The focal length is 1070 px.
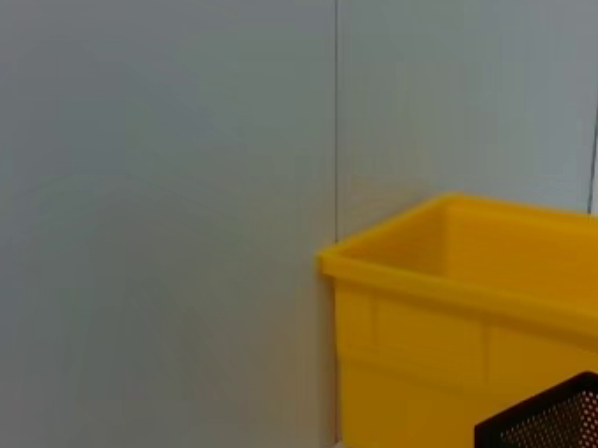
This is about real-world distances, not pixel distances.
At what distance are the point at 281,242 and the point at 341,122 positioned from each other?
0.07m

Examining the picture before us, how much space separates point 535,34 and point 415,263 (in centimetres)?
22.3

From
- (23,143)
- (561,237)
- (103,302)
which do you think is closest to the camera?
(23,143)

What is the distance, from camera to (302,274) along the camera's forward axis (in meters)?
0.55

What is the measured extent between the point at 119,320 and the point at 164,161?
6.9 cm

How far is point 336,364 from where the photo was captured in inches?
23.30

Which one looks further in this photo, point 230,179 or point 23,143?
point 230,179

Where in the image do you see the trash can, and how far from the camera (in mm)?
[554,311], 487 mm

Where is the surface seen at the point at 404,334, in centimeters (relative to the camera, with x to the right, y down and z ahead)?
(5.3, 5.6, 54.6)

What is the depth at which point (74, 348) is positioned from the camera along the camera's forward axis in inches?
16.34

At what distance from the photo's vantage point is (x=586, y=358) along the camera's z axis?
48.8 cm

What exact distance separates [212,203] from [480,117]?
0.28 metres

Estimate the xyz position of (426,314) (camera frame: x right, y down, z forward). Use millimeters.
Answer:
(62, 45, 533)

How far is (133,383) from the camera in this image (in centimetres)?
44.9

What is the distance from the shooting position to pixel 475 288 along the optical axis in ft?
1.67

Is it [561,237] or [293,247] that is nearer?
[293,247]

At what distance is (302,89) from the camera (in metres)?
0.53

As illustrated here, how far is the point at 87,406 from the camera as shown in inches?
16.77
